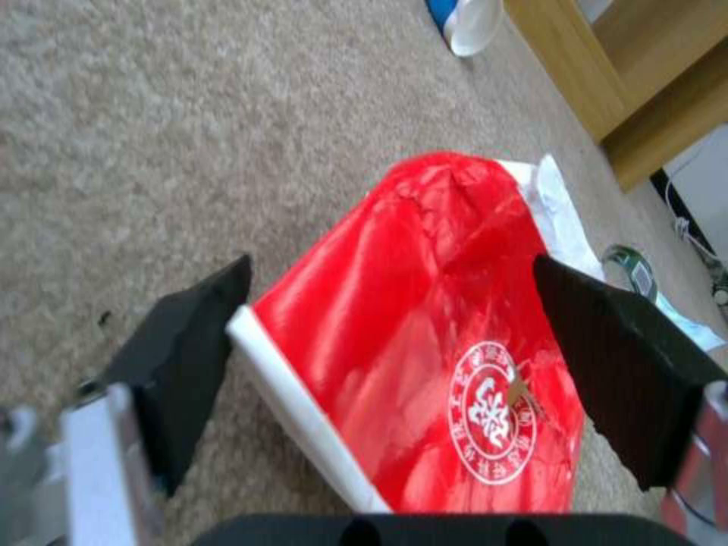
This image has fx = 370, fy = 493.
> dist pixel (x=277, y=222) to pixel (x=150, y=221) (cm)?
5.0
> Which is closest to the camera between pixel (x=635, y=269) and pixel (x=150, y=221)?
pixel (x=150, y=221)
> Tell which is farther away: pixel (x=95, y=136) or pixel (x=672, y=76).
pixel (x=672, y=76)
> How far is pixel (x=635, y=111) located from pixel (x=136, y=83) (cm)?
103.2
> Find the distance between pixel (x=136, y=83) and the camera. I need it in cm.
14.2
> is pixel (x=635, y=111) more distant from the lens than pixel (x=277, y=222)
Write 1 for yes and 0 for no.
1
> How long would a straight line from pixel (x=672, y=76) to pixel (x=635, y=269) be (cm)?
61.0
